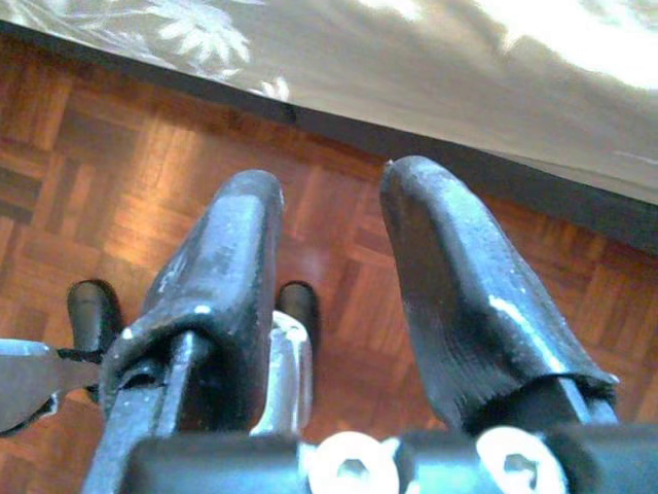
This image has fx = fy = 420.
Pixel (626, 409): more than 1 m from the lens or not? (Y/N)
N

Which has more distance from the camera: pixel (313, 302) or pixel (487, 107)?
pixel (313, 302)

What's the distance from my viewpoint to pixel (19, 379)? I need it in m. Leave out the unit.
0.395

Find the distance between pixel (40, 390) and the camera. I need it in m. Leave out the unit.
0.423

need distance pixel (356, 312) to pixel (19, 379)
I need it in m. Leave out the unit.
0.454

